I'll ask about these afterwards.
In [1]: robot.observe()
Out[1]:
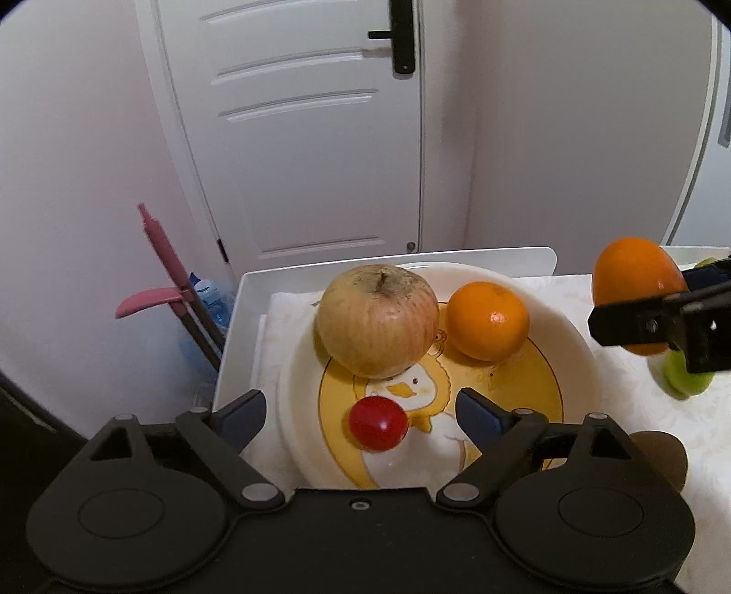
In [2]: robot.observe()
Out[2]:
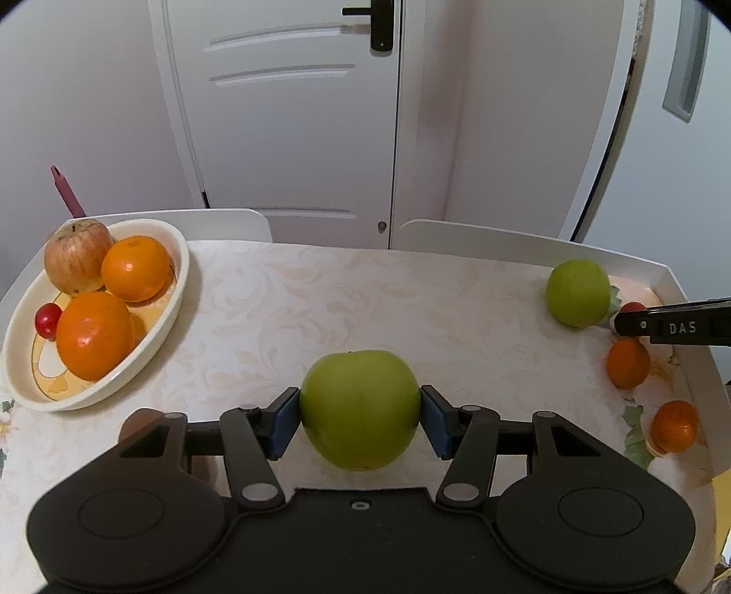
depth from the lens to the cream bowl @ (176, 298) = 20.3 centimetres
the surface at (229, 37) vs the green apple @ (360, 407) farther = the surface at (229, 37)
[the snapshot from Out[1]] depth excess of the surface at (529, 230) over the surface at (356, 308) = 61.2 centimetres
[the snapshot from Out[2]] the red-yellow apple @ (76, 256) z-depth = 20.1 centimetres
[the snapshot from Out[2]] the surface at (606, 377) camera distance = 20.1 centimetres
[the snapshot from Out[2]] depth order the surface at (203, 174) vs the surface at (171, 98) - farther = the surface at (203, 174)
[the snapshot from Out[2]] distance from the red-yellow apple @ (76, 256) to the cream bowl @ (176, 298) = 11.3 centimetres
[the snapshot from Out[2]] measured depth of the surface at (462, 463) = 7.2 centimetres
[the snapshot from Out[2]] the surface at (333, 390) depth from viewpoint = 12.6 centimetres
